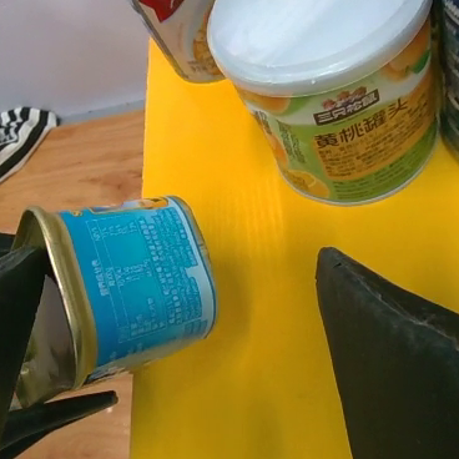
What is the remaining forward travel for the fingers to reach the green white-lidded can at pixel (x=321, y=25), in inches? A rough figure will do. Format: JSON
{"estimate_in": 2}
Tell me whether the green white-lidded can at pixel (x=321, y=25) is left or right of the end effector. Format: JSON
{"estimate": "right"}
